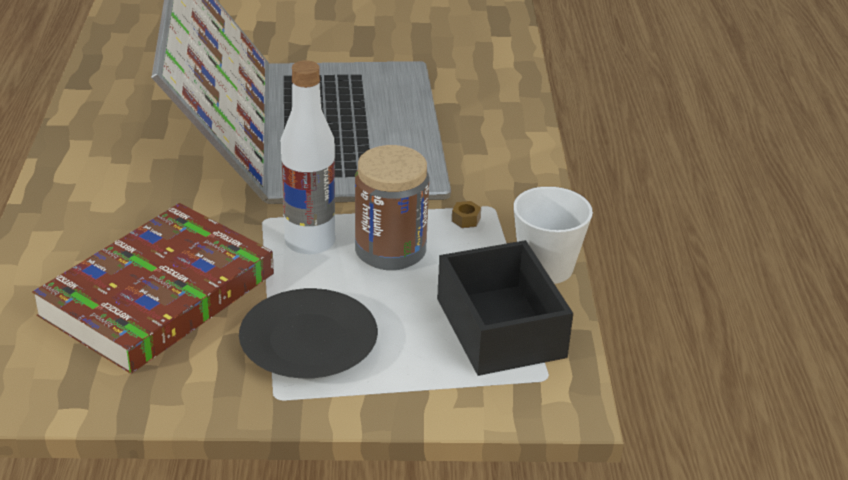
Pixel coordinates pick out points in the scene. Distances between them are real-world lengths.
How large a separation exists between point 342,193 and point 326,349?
0.282m

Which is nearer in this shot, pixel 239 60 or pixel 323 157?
pixel 323 157

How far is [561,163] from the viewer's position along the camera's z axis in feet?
5.426

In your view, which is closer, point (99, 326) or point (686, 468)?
point (99, 326)

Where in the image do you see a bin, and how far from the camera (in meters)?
(503, 298), 1.418 meters

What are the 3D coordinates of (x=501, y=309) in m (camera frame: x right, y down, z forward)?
(0.086, 0.077, 1.402)

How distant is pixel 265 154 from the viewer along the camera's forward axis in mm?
1617

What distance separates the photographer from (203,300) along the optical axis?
135.5cm

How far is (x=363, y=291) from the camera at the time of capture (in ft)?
4.673

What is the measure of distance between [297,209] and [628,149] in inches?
59.73

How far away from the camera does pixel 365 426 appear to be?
1.253 meters

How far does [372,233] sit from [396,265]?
50 millimetres

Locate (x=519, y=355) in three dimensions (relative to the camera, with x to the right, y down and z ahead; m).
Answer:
(0.100, 0.121, 1.319)

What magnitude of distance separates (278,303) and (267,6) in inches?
29.85

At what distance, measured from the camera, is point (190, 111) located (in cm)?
146.7

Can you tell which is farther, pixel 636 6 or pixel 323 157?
pixel 636 6

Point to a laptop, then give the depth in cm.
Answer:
(261, 94), 172.0 cm

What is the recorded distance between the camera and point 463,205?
60.67 inches

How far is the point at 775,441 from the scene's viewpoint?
6.891ft
